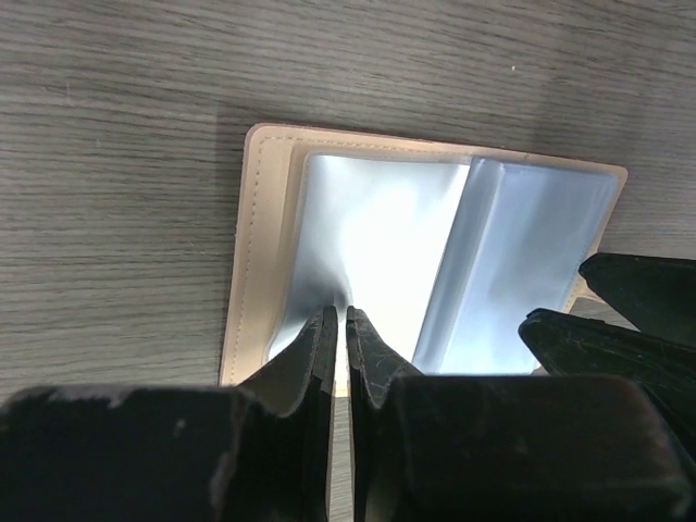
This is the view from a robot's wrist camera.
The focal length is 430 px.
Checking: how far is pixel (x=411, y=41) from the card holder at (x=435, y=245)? About 6.8 cm.
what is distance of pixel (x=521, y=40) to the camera About 13.6 cm.
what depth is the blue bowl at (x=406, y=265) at Not in frame.
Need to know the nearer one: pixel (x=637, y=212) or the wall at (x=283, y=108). Not in frame.
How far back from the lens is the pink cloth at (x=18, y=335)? Not found.
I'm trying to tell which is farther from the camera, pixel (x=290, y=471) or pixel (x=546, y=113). Pixel (x=546, y=113).
